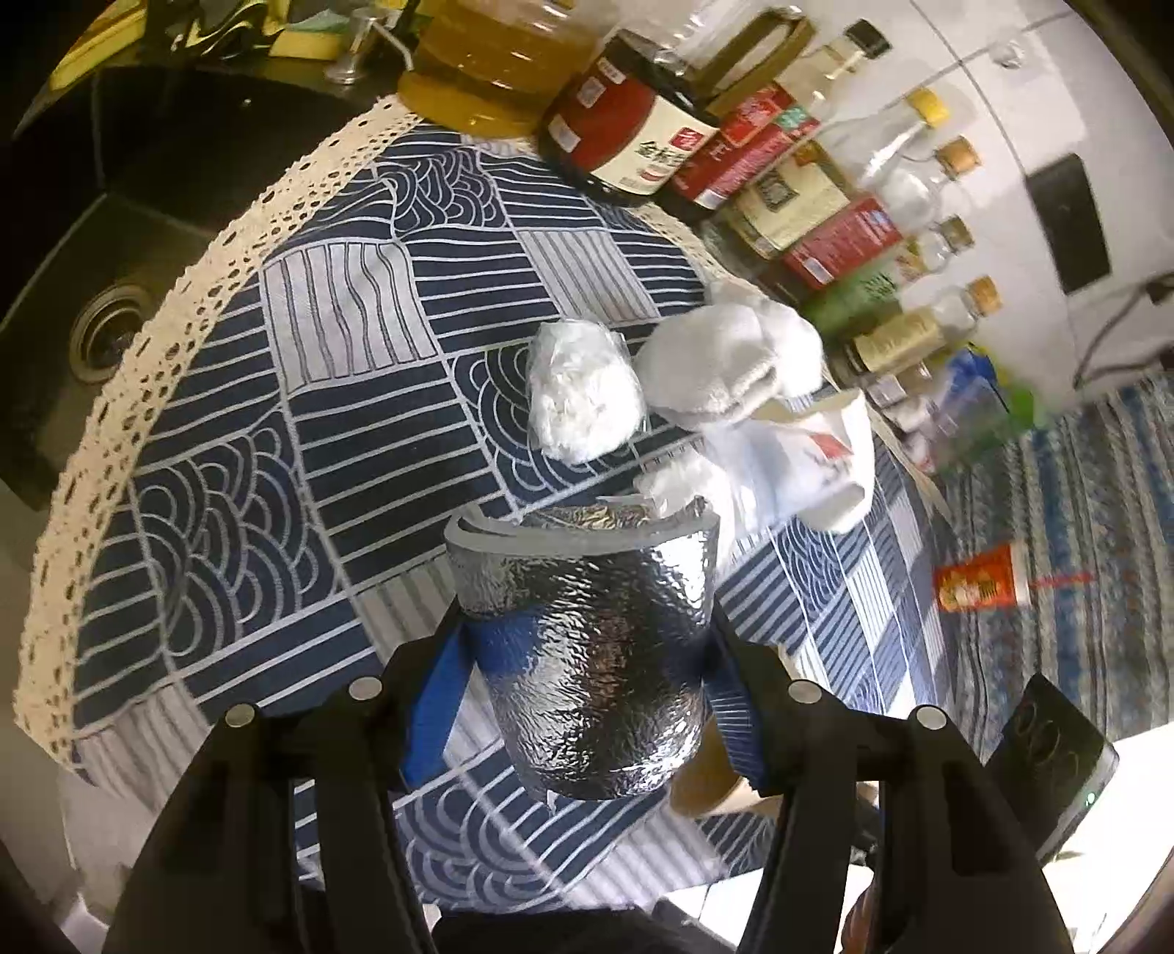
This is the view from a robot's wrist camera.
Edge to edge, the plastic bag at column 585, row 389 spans 4.3 centimeters.
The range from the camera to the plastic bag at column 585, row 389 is 16.8 centimeters.
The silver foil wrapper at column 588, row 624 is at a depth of 7.9 centimeters.
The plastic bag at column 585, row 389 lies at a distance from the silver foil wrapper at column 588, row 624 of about 10.9 centimeters.
